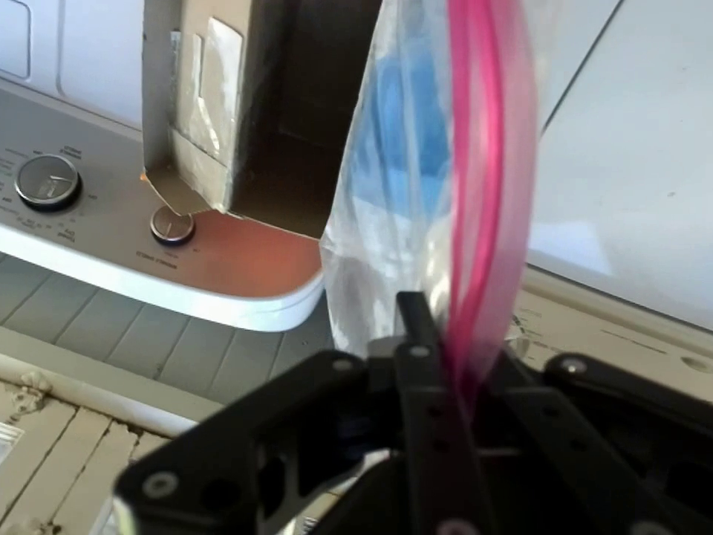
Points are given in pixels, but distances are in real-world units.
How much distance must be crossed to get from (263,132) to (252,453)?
50.6 centimetres

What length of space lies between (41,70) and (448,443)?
748 mm

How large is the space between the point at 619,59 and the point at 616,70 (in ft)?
0.04

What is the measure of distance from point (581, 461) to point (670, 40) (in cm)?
62.9

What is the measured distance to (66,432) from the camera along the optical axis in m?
0.69

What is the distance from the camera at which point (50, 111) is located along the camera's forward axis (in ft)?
2.16

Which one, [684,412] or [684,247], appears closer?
[684,412]

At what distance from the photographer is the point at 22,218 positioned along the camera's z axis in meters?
0.59

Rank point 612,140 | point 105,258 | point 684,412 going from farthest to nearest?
1. point 612,140
2. point 105,258
3. point 684,412

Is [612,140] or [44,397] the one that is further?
[44,397]

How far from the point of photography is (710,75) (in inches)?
23.57

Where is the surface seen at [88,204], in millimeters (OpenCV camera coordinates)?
(-314, -74, 619)

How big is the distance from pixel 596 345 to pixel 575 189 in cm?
20.0

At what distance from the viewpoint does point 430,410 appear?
99 mm

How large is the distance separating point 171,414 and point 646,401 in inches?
27.17

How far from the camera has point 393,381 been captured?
0.386ft

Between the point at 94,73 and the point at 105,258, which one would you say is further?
the point at 94,73

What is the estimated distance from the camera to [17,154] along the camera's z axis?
0.62 m

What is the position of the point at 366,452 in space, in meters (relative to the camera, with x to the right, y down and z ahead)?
(0.002, 0.043, 0.126)

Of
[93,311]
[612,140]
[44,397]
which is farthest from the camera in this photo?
[93,311]

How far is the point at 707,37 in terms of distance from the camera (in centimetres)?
58.0

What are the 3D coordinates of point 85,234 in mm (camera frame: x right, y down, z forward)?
(-311, -38, 606)

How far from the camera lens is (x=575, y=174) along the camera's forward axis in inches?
26.46
